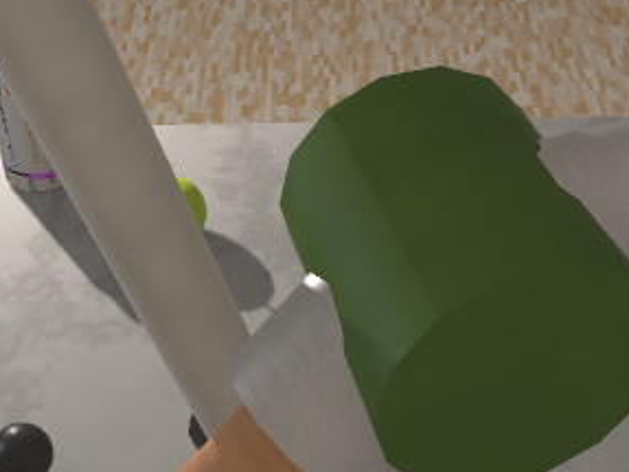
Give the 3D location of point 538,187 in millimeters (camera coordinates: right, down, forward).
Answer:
(63, -14, 357)

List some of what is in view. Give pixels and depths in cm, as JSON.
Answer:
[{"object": "ball", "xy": [20, 455], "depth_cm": 81.8}]

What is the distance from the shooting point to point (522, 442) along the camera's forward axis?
0.374 meters

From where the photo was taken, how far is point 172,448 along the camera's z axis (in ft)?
2.843

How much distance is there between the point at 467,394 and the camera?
1.152 ft

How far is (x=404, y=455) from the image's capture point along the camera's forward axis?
1.183ft

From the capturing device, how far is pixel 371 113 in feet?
1.266

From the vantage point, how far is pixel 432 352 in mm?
335

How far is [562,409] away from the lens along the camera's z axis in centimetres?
36.9

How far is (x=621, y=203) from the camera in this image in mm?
361
